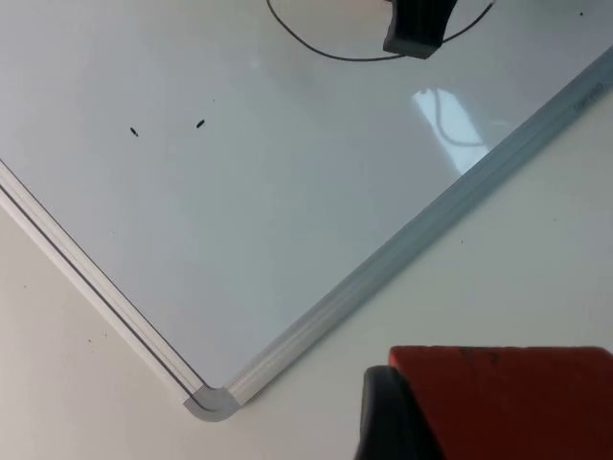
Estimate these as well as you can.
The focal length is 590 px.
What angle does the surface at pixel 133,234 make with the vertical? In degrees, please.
89°
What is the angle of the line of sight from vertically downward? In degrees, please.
4°
